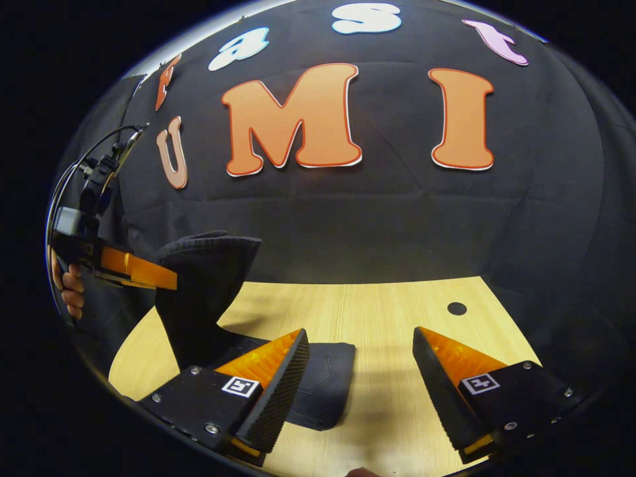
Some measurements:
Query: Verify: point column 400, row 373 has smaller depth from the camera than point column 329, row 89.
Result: yep
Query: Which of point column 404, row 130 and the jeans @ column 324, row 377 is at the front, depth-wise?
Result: jeans @ column 324, row 377
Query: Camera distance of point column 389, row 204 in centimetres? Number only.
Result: 45.9
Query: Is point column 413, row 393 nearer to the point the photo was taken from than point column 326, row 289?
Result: yep
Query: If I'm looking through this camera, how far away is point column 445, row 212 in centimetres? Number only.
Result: 43.7
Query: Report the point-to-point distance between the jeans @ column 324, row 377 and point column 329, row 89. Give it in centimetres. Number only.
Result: 63.9
